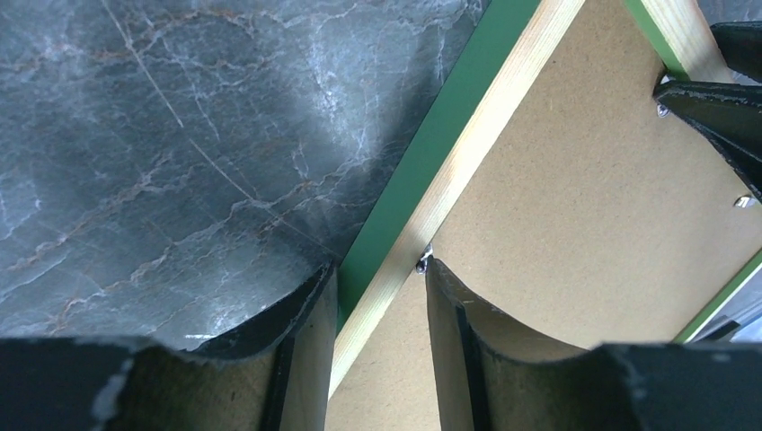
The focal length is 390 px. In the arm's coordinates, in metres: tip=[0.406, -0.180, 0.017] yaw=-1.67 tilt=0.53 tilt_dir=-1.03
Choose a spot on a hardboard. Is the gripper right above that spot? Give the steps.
Hardboard: pixel (596, 235)
Spot straight below the gripper: (382, 265)
Error right in the picture ≈ 0.129 m
Error up in the picture ≈ -0.026 m (measured in the arm's xy plane; from this camera angle, the point appears above the landing spot)
Picture right, in the arm's axes = (cos(yaw), sin(yaw)) = (cos(-1.67), sin(-1.67)) = (-0.099, -0.995)
Picture up, in the arm's axes = (-sin(yaw), cos(yaw)) = (0.995, -0.099)
Move = error right × picture right + error up × picture up = 0.129 × (-0.099, -0.995) + (-0.026) × (0.995, -0.099) = (-0.039, -0.126) m
Target = tip + move = (0.406, -0.180) + (-0.039, -0.126) = (0.367, -0.306) m
Length of the move = √((-0.039)² + (-0.126)²) = 0.132 m
Lined up (within 0.02 m)? 0.132 ≥ 0.02, so no
